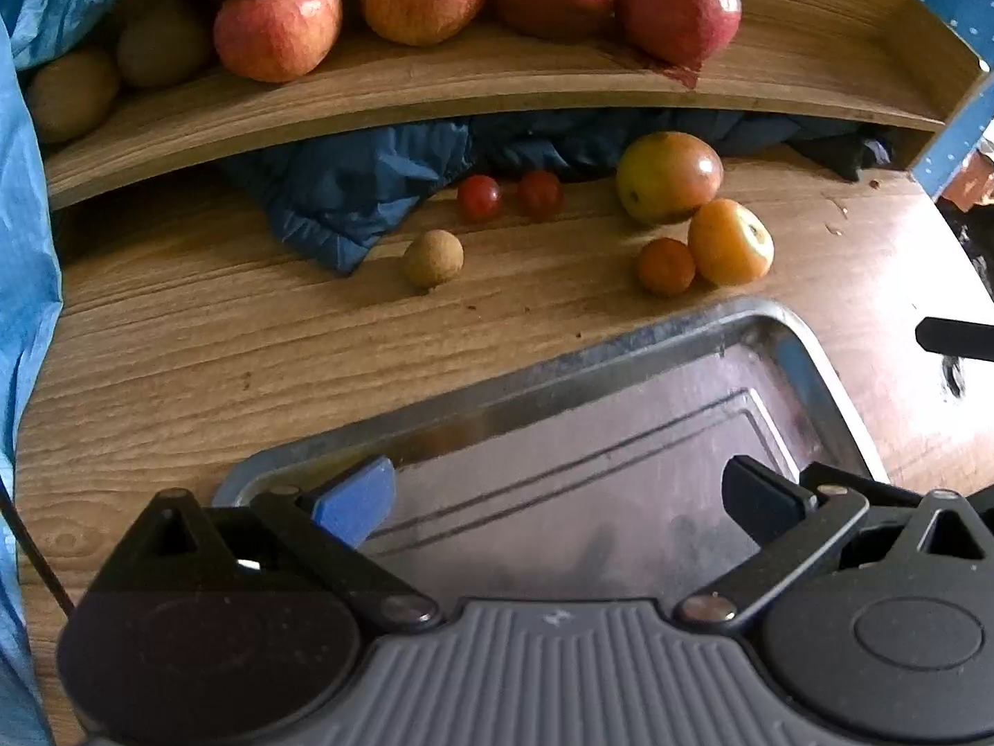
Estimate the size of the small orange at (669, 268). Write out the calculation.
Real span ≈ 3.0 cm
Endpoints: (638, 253), (692, 280)
Span in the image = √((692 − 638)² + (280 − 253)²) = 60 px
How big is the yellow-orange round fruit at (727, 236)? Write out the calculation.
Real span ≈ 4.5 cm
Endpoints: (714, 200), (745, 283)
Span in the image = √((745 − 714)² + (283 − 200)²) = 89 px
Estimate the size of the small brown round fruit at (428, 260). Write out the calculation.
Real span ≈ 3.0 cm
Endpoints: (403, 273), (461, 244)
Span in the image = √((461 − 403)² + (273 − 244)²) = 65 px
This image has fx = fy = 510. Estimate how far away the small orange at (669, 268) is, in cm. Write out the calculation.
Distance = focal length × real span / span in the image = 510 × 3.0 / 60 = 25.5 cm
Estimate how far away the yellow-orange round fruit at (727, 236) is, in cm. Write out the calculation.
Distance = focal length × real span / span in the image = 510 × 4.5 / 89 = 25.8 cm
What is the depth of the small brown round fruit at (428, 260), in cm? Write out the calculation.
Distance = focal length × real span / span in the image = 510 × 3.0 / 65 = 23.5 cm
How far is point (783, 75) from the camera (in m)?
0.280
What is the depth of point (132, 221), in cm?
22.7
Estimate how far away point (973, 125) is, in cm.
39.9
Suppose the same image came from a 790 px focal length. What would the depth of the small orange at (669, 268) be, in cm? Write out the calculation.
Distance = focal length × real span / span in the image = 790 × 3.0 / 60 = 39.5 cm
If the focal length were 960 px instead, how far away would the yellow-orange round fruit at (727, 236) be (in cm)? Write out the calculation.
Distance = focal length × real span / span in the image = 960 × 4.5 / 89 = 48.5 cm
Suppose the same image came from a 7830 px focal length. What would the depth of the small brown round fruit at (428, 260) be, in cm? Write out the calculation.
Distance = focal length × real span / span in the image = 7830 × 3.0 / 65 = 361.4 cm
